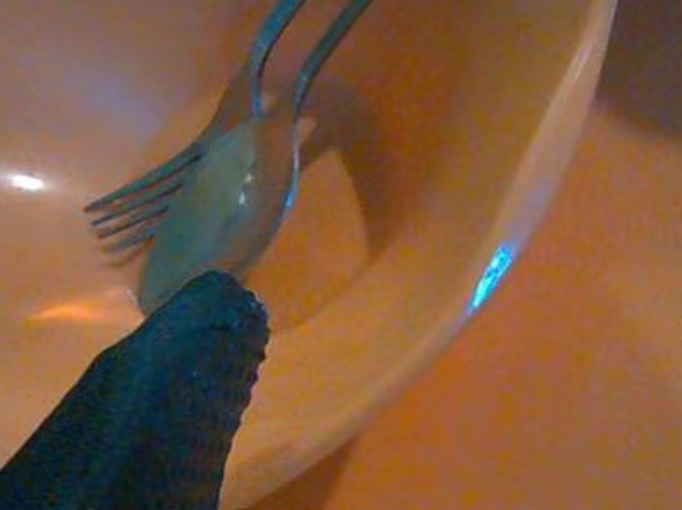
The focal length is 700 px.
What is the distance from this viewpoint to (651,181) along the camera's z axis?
0.521 feet

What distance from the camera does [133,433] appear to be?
6.8 cm

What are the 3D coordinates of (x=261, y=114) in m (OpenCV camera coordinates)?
(-0.022, -0.039, 0.197)

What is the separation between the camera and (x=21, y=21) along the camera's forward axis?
208mm

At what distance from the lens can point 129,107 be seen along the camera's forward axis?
216 mm

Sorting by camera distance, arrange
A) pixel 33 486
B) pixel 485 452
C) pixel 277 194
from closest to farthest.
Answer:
pixel 33 486
pixel 485 452
pixel 277 194

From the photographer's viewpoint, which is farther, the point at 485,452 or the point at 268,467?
the point at 485,452

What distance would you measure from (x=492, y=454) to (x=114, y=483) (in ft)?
0.313

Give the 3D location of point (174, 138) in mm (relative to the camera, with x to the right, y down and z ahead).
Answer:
(-49, -35, 215)

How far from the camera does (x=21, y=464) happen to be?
67 mm

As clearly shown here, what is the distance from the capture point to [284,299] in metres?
0.187

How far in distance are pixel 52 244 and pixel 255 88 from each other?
0.072 meters

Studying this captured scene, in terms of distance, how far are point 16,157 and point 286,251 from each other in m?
0.084

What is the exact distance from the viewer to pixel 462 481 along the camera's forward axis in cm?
14.1

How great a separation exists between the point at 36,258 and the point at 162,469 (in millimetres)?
144

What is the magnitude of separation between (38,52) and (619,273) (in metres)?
0.172

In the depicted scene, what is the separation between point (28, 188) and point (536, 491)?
0.162 meters

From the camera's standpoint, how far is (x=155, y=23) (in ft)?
0.694

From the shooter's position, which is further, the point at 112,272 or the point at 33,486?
the point at 112,272

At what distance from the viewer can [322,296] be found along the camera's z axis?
0.183m

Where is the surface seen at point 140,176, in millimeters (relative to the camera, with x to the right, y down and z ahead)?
(-59, -23, 212)

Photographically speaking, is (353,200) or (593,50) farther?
(353,200)

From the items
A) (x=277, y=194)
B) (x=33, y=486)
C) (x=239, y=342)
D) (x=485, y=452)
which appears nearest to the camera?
(x=33, y=486)
